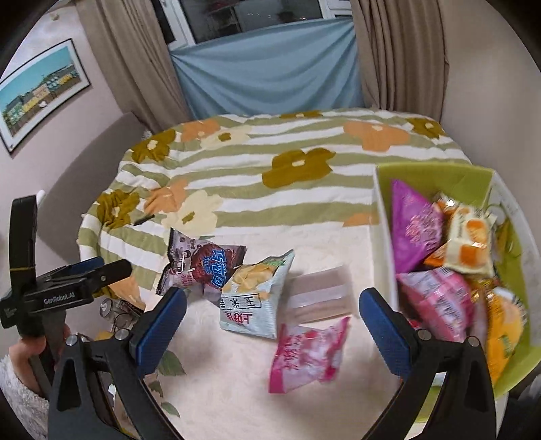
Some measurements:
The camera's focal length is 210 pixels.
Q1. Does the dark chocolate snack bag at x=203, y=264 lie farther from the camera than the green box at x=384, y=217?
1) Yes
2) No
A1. 1

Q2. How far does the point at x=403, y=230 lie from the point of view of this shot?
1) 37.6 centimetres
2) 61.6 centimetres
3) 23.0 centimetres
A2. 3

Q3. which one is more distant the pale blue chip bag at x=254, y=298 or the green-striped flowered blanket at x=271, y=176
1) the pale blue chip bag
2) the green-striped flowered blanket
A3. 2

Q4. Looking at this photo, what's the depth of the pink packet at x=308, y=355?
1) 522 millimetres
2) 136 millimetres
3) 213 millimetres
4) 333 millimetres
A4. 3

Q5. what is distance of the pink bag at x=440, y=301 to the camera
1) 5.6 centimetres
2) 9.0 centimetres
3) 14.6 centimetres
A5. 3

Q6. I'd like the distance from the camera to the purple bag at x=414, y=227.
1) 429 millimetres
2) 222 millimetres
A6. 2

